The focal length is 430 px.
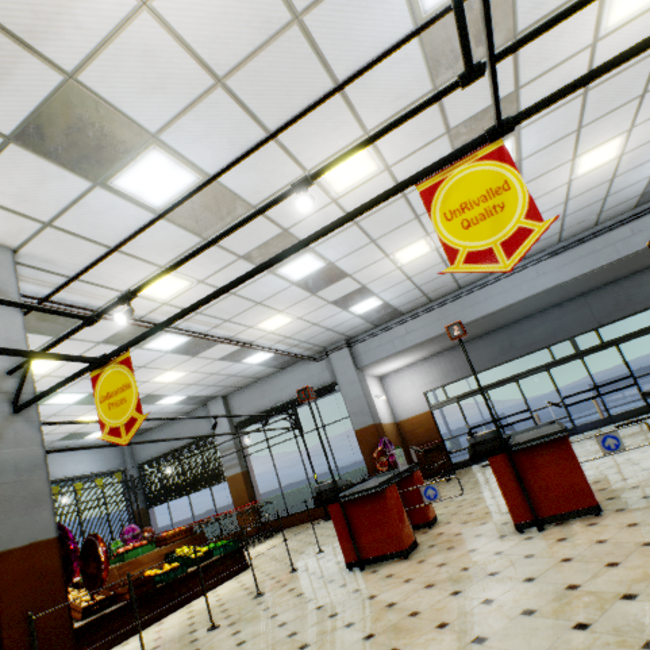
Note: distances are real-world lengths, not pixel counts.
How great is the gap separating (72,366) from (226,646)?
6907mm

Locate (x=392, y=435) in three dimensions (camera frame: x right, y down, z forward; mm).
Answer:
(2317, 3861, 14639)

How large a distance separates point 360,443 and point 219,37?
10990 mm

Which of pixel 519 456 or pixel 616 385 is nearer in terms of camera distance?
pixel 519 456

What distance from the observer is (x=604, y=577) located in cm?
305

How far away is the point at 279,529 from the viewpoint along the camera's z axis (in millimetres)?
13755

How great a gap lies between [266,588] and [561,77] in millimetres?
8007

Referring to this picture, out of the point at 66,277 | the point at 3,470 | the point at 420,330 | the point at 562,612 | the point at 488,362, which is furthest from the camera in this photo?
the point at 488,362

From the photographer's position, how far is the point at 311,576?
597 cm

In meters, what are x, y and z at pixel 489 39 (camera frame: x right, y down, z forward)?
(0.74, -1.26, 2.08)

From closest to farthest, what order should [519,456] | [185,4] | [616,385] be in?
[185,4] → [519,456] → [616,385]

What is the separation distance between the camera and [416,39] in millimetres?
4586

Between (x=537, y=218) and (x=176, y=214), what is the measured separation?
4515mm

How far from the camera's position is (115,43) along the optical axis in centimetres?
364

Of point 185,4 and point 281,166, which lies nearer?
point 185,4

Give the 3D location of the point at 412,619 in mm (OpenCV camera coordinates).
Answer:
(720, 2421, 3359)

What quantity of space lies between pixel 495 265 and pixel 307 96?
10.4 feet

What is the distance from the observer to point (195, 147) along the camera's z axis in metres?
4.85

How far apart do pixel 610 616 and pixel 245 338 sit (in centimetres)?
914

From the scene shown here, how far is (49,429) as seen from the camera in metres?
12.4

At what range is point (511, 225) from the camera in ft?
8.69

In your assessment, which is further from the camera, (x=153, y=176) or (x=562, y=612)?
(x=153, y=176)

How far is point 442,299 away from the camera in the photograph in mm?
12817
